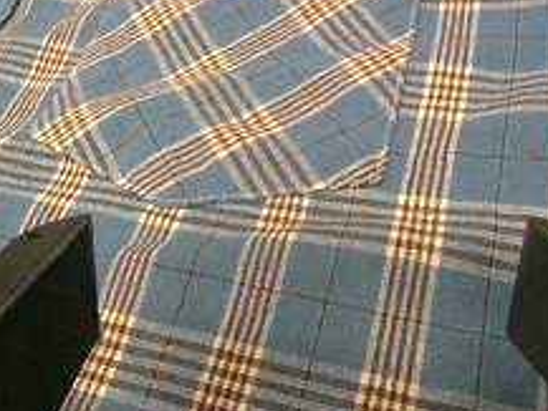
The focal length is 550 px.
The camera sees the surface at (299, 238) at a depth of 13.4 cm.
The camera depth at the surface at (329, 228) is 13.4 cm.
In the depth comparison of the surface at (190, 359) and the chest pocket at (246, 127), the closer one is the surface at (190, 359).
The distance from the chest pocket at (246, 127) to the surface at (299, 238) is 4.1 cm.
As far as I can tell, the surface at (440, 359) is 11.5 cm from the camera.
The surface at (226, 26) lies at a distance from the surface at (329, 228) of about 8.7 cm.
